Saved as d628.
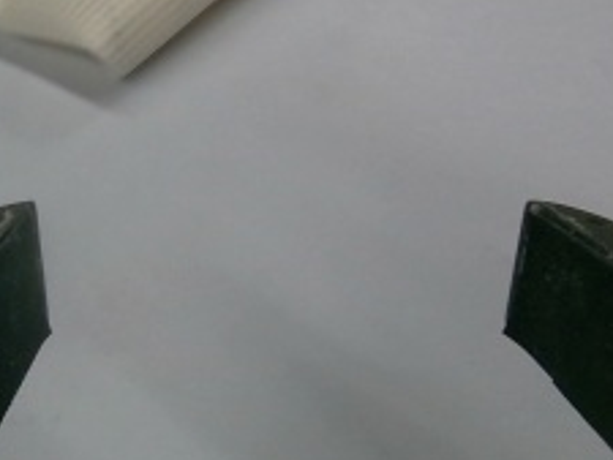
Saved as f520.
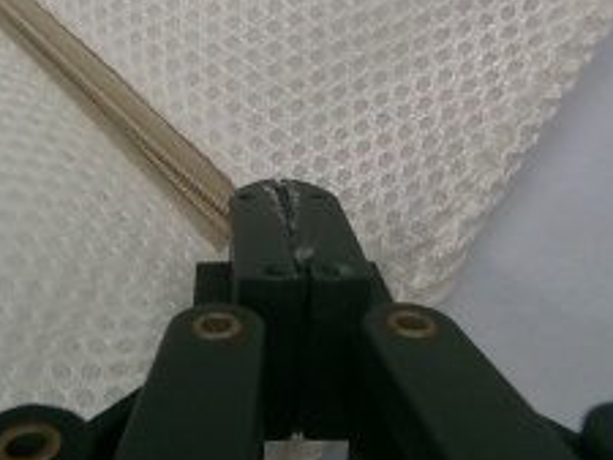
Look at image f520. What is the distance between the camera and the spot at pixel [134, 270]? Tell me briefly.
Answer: 9 cm.
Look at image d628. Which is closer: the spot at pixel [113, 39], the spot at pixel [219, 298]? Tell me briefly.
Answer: That would be the spot at pixel [219, 298].
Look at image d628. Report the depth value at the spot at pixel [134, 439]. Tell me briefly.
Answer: The camera is 15 cm from the spot at pixel [134, 439].
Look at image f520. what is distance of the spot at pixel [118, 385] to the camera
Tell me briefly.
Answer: The spot at pixel [118, 385] sits about 9 cm away.
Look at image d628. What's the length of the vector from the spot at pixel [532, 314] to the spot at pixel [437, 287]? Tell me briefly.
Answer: Close to 8 cm.
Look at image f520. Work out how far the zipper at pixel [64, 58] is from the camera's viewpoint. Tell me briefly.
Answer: 12 cm, roughly.
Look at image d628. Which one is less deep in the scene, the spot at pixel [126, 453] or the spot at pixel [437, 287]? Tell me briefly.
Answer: It looks like the spot at pixel [126, 453] is nearer.
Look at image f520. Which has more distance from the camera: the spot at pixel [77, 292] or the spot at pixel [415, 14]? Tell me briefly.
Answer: The farther one is the spot at pixel [415, 14].
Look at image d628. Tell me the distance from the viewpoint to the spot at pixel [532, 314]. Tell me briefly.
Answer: The camera is 10 cm from the spot at pixel [532, 314].
